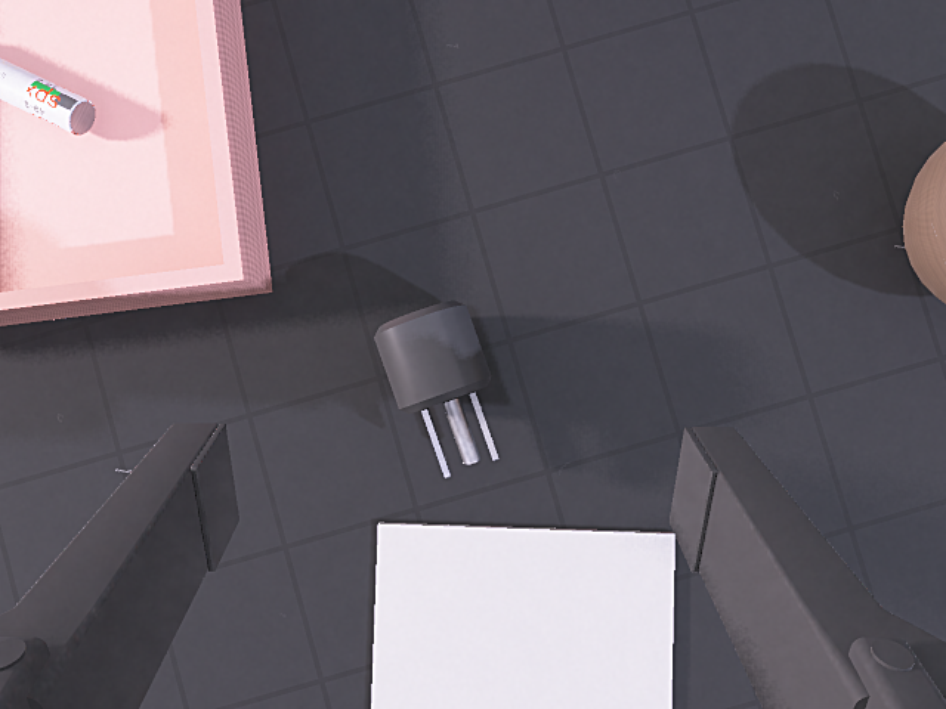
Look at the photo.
How far left or right of the fingertips is the tray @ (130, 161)? No need to be exact. left by 9 centimetres
Which way is the battery from the fingertips, left or right, and how far? No need to be exact. left by 11 centimetres
does the tile fall within 3 centimetres of gripper tips
(Y/N) N
Along the tool's pointing axis, how far past the tip is the battery? No need to be exact. about 8 centimetres
